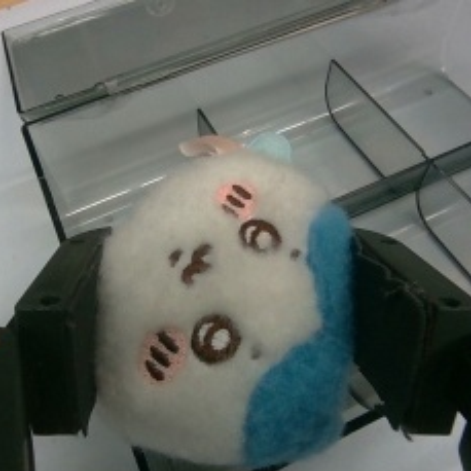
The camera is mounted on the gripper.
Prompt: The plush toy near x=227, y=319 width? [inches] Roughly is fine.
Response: Around 2 in, I'd say.

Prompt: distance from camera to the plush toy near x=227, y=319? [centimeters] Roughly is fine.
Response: Depth: 7 cm.

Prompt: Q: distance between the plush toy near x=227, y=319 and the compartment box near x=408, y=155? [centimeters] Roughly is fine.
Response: About 12 cm, straight-line.

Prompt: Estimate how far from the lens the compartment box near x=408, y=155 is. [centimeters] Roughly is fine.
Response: Close to 16 cm.

